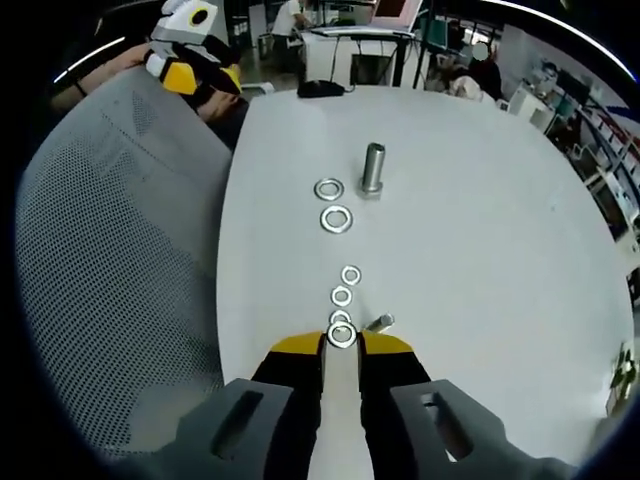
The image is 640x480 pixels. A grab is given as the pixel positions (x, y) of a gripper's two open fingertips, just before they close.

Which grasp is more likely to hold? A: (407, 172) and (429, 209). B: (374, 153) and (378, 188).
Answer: B

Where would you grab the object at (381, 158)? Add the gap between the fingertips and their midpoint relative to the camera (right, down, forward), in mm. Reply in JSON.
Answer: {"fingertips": [[354, 167], [390, 174]], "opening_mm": 41, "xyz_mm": [44, -75, 222]}

